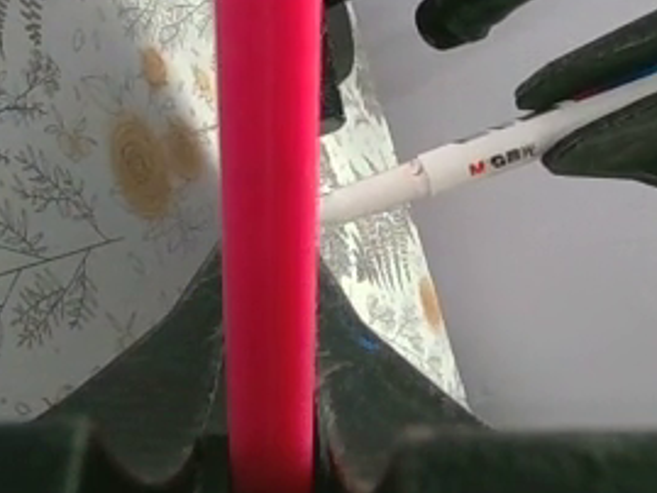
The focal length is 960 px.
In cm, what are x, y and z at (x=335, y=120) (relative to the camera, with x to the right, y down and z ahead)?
(0.4, -7.0, 52.4)

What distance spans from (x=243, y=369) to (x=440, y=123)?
70.6 cm

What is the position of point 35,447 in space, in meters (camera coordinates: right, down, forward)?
(-0.012, 0.008, 0.041)

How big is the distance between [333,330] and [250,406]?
0.112 feet

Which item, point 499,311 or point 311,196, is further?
point 499,311

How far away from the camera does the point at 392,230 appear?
681 mm

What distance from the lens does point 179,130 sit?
42.6 centimetres

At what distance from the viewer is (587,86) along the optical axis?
0.689 ft

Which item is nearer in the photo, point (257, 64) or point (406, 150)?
point (257, 64)

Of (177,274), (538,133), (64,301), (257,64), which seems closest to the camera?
(257,64)

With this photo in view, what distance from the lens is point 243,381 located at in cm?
7.1

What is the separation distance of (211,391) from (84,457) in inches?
1.99

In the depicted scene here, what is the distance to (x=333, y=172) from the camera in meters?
0.596

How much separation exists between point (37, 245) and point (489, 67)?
51.3 centimetres

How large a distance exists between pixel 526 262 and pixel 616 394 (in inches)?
4.65

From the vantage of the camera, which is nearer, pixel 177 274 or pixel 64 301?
pixel 64 301

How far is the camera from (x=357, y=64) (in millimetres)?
716

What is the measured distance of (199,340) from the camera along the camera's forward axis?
10.2cm

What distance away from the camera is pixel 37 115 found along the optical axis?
0.332m

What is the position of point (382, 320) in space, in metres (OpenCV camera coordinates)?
(0.033, 0.045, 0.609)

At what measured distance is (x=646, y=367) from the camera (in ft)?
2.424

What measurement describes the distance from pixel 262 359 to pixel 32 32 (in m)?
0.303

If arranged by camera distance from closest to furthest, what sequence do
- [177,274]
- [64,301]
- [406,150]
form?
[64,301], [177,274], [406,150]
